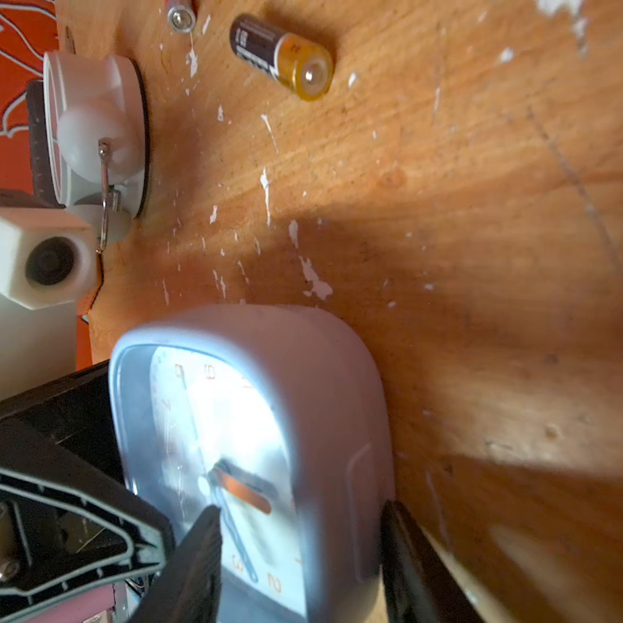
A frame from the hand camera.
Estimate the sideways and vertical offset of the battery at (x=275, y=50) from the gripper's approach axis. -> 1.0 cm to the left, 10.6 cm up
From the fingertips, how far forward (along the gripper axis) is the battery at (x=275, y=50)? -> approx. 7.0 cm
